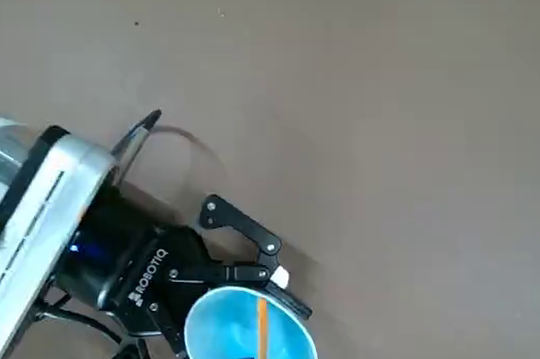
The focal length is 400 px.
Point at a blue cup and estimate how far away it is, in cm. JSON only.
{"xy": [222, 320], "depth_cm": 27.3}
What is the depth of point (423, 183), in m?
0.312
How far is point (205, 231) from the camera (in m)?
0.325
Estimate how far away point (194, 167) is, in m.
0.326
